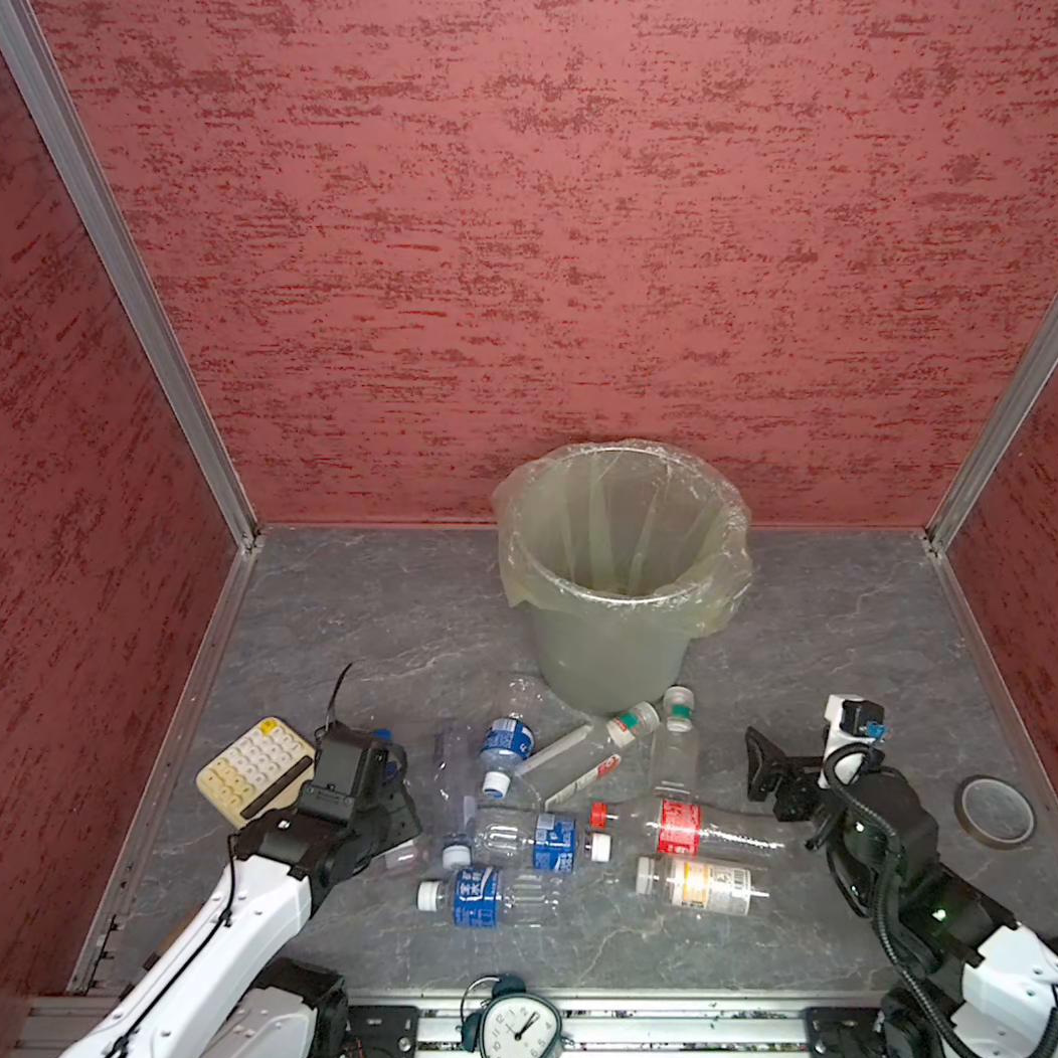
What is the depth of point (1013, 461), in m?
1.089
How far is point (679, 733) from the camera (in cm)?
97.2
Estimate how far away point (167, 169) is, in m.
0.838
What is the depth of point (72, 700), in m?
0.845
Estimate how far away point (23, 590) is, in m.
0.762
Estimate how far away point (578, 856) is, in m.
0.843
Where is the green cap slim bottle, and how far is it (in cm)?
(581, 751), 96.7 cm
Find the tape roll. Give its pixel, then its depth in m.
(993, 806), 0.936 m
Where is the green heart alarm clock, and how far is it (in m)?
(516, 1032), 0.732 m
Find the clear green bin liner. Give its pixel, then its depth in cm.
(661, 529), 98.0 cm
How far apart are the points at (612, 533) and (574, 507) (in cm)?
7.8
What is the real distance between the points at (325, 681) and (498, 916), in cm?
44.5
